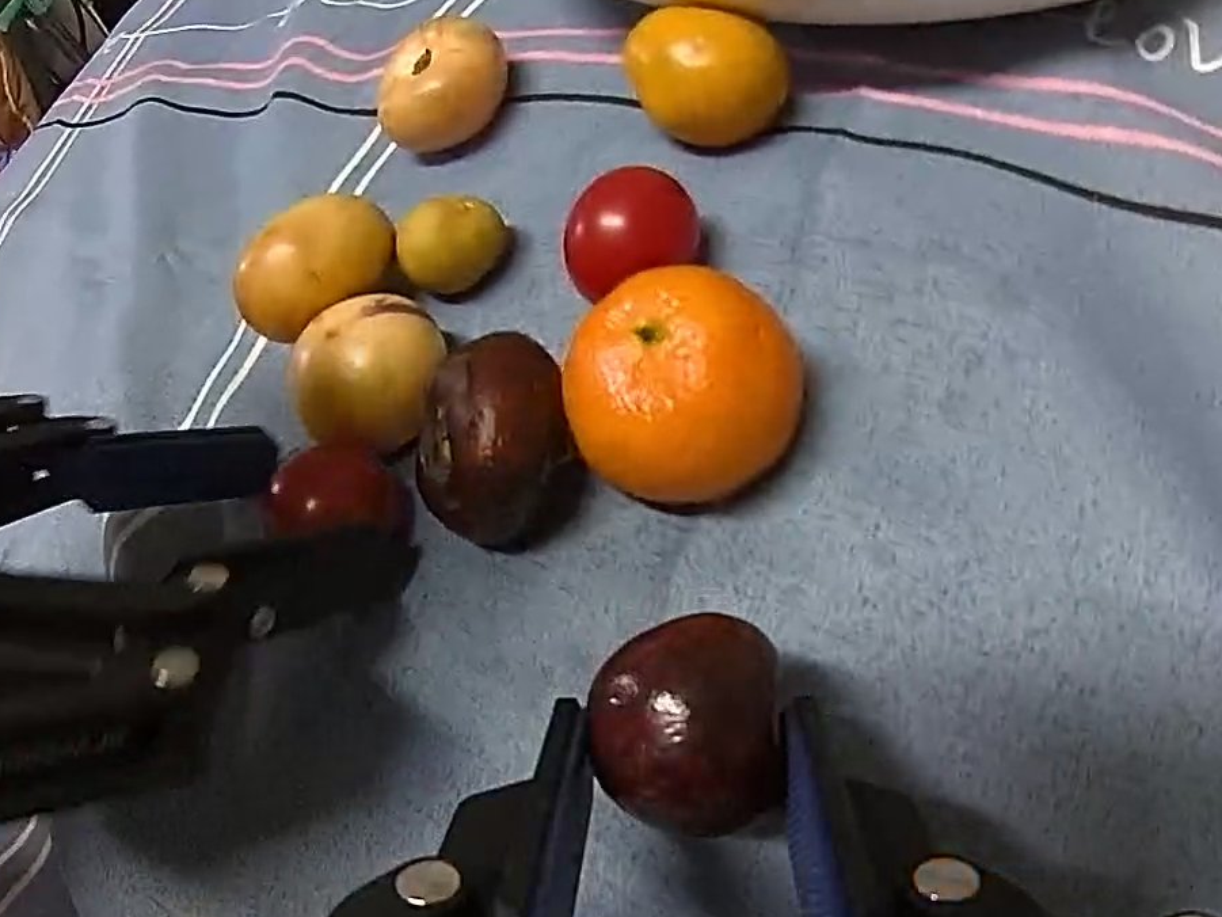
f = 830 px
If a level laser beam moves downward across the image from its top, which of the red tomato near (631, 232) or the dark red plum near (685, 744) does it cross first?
the red tomato
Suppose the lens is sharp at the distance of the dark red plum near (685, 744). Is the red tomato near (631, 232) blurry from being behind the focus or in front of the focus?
behind the focus
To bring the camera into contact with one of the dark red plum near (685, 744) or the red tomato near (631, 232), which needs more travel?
the red tomato
